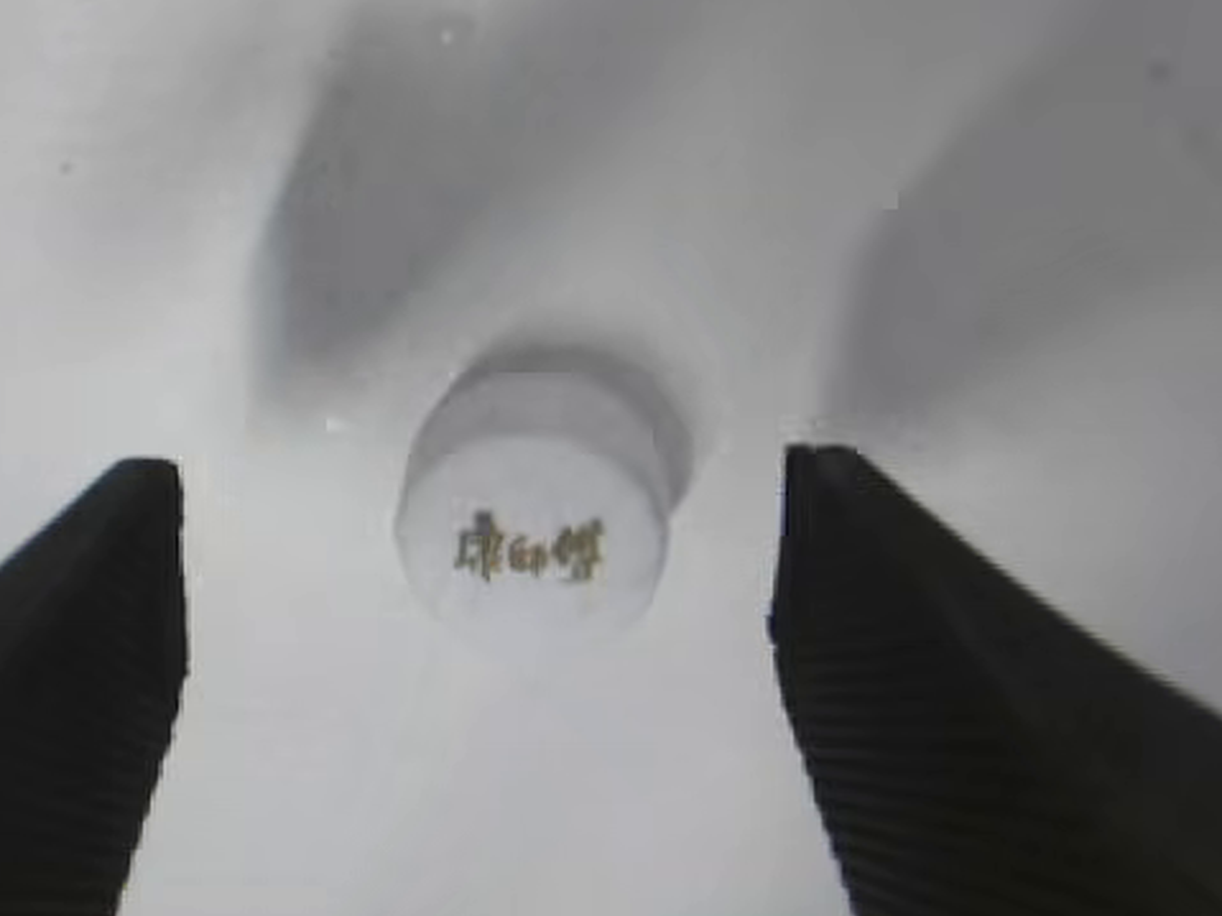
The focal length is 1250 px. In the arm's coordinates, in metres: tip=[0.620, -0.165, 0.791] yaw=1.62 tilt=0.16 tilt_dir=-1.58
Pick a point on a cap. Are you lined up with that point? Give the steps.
Cap: at (534, 526)
Where the gripper would land: (494, 502)
Error right in the picture ≈ 0.005 m
Error up in the picture ≈ -0.003 m
Picture right, in the arm's axes = (cos(yaw), sin(yaw)) = (cos(1.62), sin(1.62)) = (-0.049, 0.999)
Picture up, in the arm's axes = (-sin(yaw), cos(yaw)) = (-0.999, -0.049)
Move = error right * picture right + error up * picture up = 0.005 * (-0.049, 0.999) + (-0.003) * (-0.999, -0.049) = (0.003, 0.005) m
Goal = tip + move = (0.620, -0.165) + (0.003, 0.005) = (0.623, -0.160) m
Length of the move = sqrt(0.003^2 + 0.005^2) = 0.006 m
Lined up (within 0.02 m)? 0.006 < 0.02, so yes
